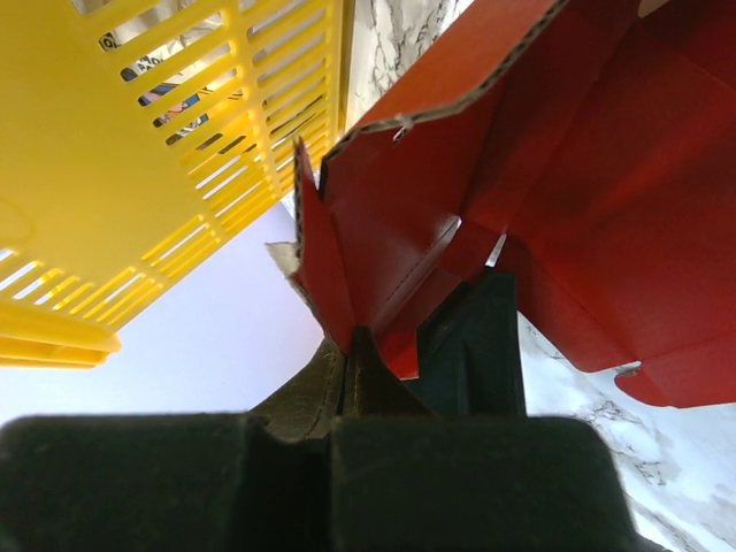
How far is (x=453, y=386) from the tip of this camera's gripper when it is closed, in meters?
0.066

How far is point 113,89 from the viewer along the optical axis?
156 mm

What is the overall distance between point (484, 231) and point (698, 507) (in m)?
0.179

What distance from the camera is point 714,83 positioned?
4.16 inches

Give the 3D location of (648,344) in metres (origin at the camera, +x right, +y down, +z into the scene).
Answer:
(0.109, 0.026, 0.176)

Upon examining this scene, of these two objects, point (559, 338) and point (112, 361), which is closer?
point (559, 338)

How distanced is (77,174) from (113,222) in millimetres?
44

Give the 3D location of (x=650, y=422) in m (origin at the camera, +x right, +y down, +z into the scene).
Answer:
(0.134, 0.069, 0.215)

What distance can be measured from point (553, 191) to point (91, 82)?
0.537 feet

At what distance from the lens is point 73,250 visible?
0.210 metres

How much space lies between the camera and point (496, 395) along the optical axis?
192 millimetres

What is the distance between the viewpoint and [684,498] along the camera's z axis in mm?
230

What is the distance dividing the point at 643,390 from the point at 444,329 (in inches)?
3.70

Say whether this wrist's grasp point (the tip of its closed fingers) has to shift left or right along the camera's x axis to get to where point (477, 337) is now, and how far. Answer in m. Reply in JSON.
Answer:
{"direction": "right", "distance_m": 0.052}

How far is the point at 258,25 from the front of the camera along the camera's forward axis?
0.602ft

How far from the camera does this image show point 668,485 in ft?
0.772

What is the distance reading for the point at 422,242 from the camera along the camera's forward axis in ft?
0.556

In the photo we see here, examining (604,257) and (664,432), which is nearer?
(604,257)

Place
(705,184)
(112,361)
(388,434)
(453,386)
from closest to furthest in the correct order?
(388,434)
(705,184)
(453,386)
(112,361)

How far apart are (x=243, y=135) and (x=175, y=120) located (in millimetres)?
49

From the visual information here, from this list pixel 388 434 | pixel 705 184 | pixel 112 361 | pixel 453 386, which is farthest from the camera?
pixel 112 361

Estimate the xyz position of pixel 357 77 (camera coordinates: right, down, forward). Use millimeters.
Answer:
(-8, -117, 263)

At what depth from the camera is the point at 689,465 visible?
0.683ft

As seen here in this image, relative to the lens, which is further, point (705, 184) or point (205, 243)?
point (205, 243)

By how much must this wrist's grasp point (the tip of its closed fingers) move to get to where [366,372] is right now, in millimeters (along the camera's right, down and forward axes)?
(5, 2, -46)

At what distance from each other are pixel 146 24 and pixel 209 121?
6.3 centimetres

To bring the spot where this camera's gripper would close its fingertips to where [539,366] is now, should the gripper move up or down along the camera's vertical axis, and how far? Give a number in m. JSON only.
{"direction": "down", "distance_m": 0.036}
